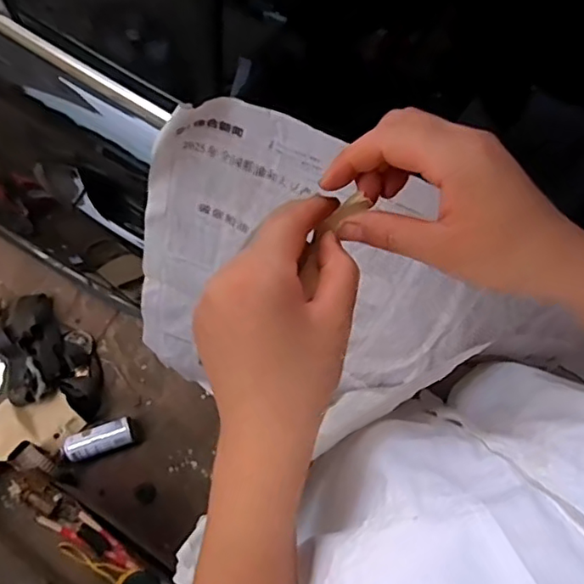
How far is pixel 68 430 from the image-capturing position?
1422 mm

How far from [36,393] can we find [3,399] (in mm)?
110

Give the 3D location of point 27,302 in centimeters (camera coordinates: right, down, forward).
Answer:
(-69.2, 2.8, 152.1)

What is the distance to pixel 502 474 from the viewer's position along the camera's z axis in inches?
10.96

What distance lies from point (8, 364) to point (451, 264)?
1.445 metres

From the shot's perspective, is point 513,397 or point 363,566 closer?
point 363,566

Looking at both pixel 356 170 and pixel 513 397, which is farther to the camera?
pixel 513 397

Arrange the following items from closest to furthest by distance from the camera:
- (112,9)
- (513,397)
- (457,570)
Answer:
1. (457,570)
2. (513,397)
3. (112,9)

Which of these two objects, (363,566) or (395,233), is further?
(395,233)

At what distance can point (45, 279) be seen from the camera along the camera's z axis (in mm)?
1587

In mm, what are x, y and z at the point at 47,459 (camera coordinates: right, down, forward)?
(-575, 394, 1365)

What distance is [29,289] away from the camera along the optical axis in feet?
5.147

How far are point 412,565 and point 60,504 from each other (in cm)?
92.8

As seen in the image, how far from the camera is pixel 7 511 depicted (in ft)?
3.219

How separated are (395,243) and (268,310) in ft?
0.269

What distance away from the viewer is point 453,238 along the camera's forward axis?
11.61 inches

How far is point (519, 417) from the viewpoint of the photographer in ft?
1.163

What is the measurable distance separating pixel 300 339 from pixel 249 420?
4.6 cm

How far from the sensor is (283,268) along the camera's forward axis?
279 millimetres

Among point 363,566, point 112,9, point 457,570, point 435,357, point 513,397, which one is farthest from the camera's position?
point 112,9

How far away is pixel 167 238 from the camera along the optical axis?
0.575m

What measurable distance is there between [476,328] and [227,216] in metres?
0.243

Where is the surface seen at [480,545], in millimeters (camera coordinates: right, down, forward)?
(73, 99, 227)
